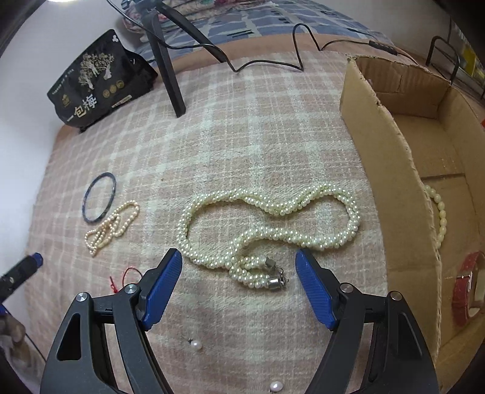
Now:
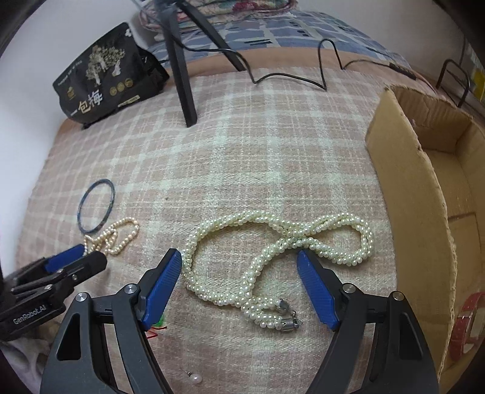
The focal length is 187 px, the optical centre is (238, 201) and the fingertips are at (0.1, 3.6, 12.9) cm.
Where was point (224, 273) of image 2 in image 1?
[214, 237]
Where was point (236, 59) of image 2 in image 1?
[217, 52]
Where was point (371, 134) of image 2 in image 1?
[343, 104]
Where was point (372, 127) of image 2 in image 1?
[343, 98]
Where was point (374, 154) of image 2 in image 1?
[348, 122]
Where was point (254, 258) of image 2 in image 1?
[240, 221]
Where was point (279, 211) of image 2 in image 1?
[261, 178]
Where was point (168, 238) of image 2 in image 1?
[165, 213]
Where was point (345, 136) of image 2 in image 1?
[321, 109]
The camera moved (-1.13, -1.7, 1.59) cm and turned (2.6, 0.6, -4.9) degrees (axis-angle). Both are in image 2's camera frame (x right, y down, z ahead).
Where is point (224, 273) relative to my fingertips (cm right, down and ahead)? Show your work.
Match in image 1: (214, 237)
Lens distortion: too large to triangulate
Estimated depth ~ 11.6 cm
Right of the camera ~ -1.0 cm
Down from the camera ~ 4.8 cm
Offset = (right, down, depth) - fingertips = (-1.0, 4.8, 11.6) - (0.1, 3.6, 12.9) = (-1.1, 1.2, -1.3) cm
Between the fingers? yes
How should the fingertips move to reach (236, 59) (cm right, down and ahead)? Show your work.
Match in image 1: (217, 52)
Lens distortion: too large to triangulate
Estimated depth ~ 21.4 cm
Right of the camera ~ -0.3 cm
Down from the camera ~ -20.6 cm
Offset = (right, down, depth) - fingertips = (-0.3, -20.6, 21.4) - (0.1, 3.6, 12.9) = (-0.4, -24.2, 8.5) cm
Between the fingers? no
